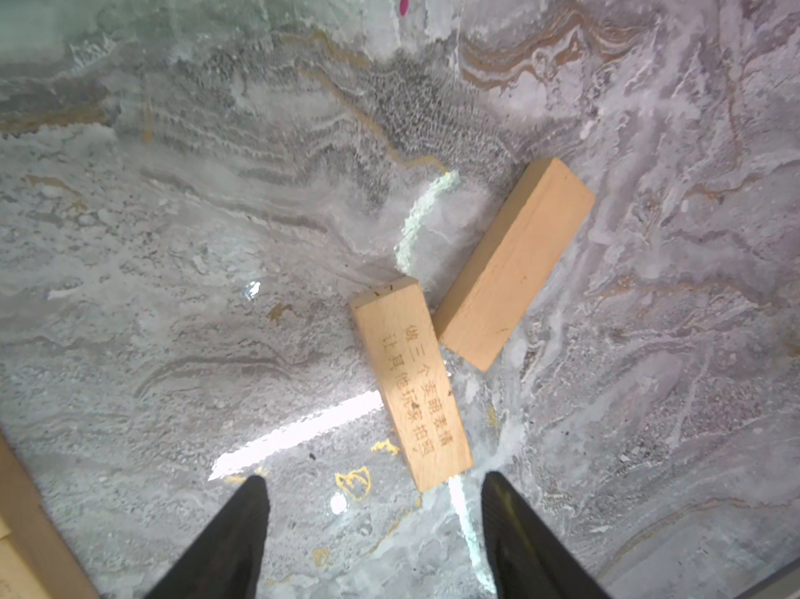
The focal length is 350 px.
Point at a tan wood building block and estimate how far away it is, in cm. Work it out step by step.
Position in the image: (544, 211)
Edges: (455, 352), (570, 171)
Size in pixels = sqrt((570 - 455)^2 + (352 - 171)^2) = 214 px
Real size ≈ 7.4 cm
Depth = focal length * real size / size in pixels = 350 * 7.4 / 214 = 12.1 cm
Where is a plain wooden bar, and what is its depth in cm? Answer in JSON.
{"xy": [0, 488], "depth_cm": 10.7}
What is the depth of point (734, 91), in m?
0.153
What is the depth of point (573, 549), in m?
0.181
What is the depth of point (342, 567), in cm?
15.1
